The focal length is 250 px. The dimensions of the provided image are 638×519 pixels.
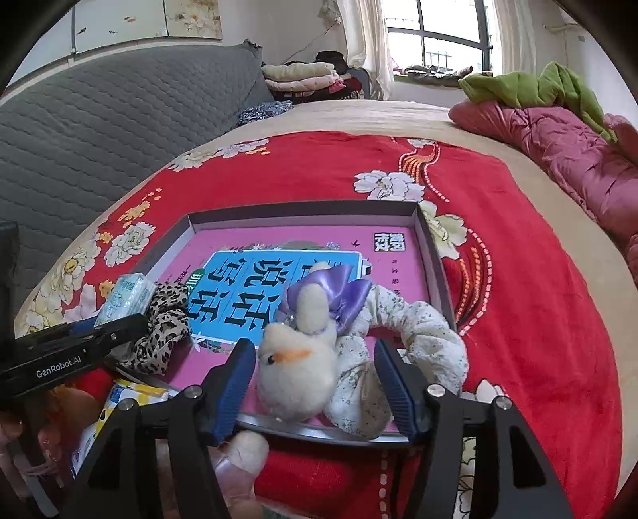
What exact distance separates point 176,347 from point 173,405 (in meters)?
0.136

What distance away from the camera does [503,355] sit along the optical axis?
0.140 m

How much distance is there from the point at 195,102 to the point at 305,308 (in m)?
1.150

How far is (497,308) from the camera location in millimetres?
166

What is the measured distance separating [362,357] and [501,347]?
118 mm

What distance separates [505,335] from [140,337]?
28.5 centimetres

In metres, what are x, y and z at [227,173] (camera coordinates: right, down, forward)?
(-0.177, -0.212, 0.435)

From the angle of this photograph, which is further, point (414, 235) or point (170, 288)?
point (414, 235)

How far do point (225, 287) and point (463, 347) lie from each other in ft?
0.669

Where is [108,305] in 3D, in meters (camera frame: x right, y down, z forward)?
(-0.191, 0.024, 0.163)

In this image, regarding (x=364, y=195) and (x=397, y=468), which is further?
(x=364, y=195)

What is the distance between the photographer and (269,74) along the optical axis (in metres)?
1.275

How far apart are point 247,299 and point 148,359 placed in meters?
0.100

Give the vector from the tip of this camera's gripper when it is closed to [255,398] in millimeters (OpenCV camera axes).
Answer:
(-41, 40, 12)

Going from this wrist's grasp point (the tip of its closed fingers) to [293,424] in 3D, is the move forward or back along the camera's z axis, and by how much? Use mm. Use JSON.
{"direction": "back", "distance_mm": 24}

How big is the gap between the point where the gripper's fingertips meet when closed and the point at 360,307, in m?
0.035

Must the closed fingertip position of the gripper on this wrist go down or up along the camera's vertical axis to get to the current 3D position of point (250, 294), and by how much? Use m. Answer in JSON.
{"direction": "up", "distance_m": 0.023}

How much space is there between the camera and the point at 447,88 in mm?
1717

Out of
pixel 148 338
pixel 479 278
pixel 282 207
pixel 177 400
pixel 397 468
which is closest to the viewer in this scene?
pixel 177 400

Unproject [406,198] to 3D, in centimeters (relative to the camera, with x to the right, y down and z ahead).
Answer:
(11.9, -10.8, 29.9)

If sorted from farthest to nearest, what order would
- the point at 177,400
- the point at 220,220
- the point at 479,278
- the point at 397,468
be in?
the point at 220,220 > the point at 479,278 > the point at 397,468 > the point at 177,400

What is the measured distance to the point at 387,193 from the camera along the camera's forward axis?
0.310 meters

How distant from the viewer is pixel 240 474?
0.076m

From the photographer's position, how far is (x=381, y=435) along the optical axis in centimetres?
9.9

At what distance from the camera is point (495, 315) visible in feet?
0.535

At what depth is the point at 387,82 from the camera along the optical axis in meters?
1.721

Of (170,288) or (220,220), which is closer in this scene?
(170,288)
